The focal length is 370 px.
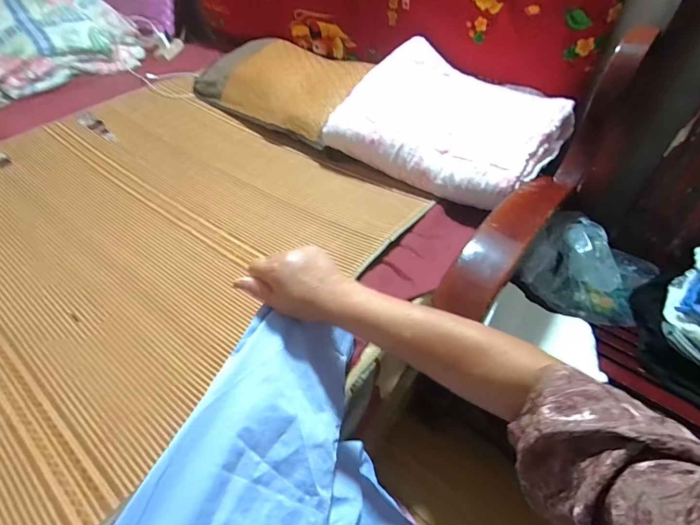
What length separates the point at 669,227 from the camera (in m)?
0.76

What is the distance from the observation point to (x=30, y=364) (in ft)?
1.73

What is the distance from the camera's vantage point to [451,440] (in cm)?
83.3

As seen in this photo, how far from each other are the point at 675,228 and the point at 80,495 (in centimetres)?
105.6

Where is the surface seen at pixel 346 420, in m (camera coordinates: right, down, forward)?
(-0.005, 0.226, 0.530)

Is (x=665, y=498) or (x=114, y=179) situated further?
(x=114, y=179)

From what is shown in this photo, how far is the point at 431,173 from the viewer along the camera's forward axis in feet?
2.38

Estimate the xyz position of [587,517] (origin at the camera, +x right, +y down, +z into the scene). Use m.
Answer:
(0.147, 0.158, 0.230)

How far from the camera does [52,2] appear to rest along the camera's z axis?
124.0 cm

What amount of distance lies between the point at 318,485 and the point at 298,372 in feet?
0.37

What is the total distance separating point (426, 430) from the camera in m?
0.86

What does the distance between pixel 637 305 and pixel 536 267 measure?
0.20m

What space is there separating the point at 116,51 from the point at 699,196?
5.574 feet

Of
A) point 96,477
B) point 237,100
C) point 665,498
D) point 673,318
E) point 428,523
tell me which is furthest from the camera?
point 237,100

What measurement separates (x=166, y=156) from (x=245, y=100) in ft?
0.92

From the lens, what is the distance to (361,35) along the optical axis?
1.06 metres

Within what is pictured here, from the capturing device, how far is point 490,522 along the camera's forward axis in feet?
2.53

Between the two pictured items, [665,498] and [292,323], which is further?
[292,323]

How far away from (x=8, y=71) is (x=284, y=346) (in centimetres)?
136.4

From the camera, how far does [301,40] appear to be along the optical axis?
1168mm

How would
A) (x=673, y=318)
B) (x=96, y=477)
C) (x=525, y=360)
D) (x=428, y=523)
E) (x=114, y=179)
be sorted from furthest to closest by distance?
(x=114, y=179)
(x=428, y=523)
(x=673, y=318)
(x=96, y=477)
(x=525, y=360)

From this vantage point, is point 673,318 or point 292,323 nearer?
point 292,323

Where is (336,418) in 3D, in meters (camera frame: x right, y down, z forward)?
(-0.015, 0.177, 0.422)
